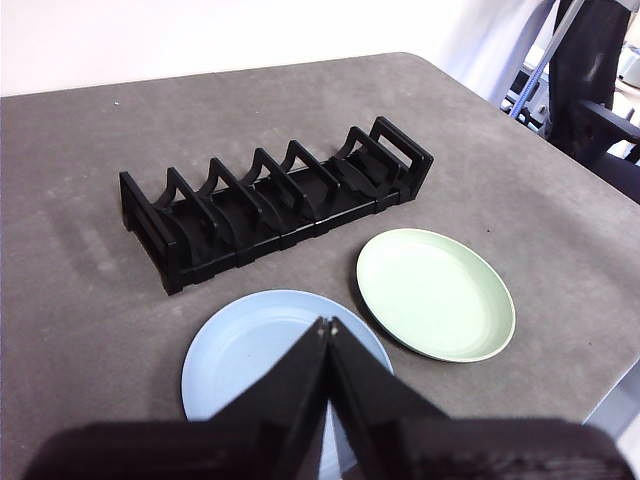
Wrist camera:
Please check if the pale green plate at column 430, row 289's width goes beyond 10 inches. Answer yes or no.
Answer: no
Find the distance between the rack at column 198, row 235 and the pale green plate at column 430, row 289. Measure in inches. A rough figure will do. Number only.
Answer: 11
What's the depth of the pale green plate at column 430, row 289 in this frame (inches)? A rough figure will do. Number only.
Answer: 23
